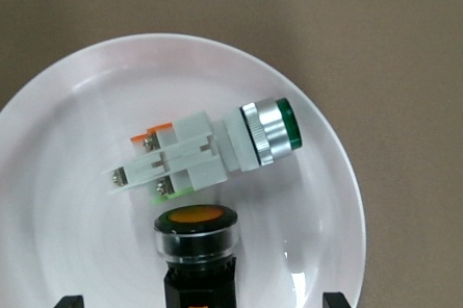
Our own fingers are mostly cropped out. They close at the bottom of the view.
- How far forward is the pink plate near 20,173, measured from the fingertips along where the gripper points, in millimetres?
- 39 millimetres
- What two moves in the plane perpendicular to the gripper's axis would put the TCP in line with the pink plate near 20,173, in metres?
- 0.092 metres to the left and 0.046 metres up
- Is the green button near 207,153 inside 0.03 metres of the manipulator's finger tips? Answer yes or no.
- no
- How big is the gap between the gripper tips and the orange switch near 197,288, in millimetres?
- 10 millimetres
